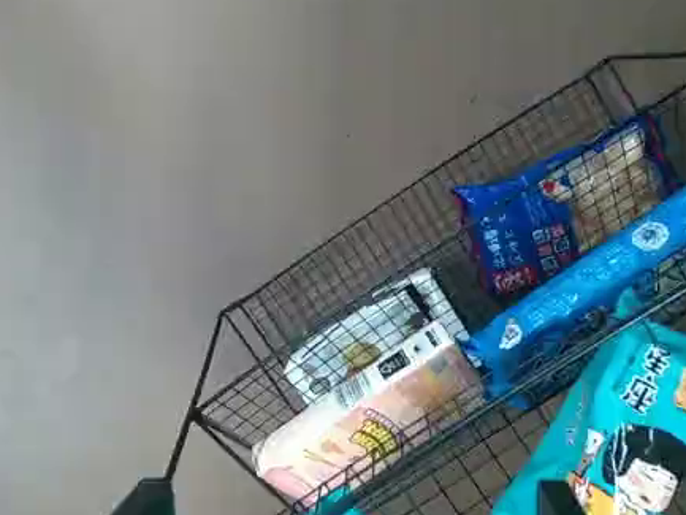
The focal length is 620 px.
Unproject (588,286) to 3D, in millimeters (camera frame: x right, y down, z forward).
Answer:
(155, 18, 374)

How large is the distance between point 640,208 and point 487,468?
28.2cm

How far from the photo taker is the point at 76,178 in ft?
1.998

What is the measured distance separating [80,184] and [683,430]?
1.861 ft

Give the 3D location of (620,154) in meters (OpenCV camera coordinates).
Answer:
(0.238, -0.088, 0.509)

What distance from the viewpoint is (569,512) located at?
0.377 ft

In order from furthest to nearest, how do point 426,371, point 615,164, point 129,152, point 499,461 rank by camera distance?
point 129,152, point 499,461, point 615,164, point 426,371

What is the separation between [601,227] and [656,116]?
0.106 metres

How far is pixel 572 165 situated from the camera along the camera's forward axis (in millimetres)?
508

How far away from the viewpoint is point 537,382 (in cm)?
23.1

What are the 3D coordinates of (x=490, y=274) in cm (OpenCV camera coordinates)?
(13.1, 1.6, 53.5)

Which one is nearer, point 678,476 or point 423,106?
point 678,476

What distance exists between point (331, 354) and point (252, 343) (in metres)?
0.100

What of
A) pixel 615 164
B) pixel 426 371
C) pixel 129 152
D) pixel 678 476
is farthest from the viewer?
pixel 129 152

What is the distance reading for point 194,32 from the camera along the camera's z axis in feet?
1.931

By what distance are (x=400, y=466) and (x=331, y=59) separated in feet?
1.413

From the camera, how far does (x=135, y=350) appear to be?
61.6cm

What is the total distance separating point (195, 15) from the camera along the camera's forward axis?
587mm

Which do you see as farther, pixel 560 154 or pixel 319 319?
pixel 319 319

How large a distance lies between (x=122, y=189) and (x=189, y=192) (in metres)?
0.064

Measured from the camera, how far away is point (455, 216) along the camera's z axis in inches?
22.77

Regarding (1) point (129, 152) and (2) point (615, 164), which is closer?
(2) point (615, 164)

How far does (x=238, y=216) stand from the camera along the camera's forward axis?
0.598 meters
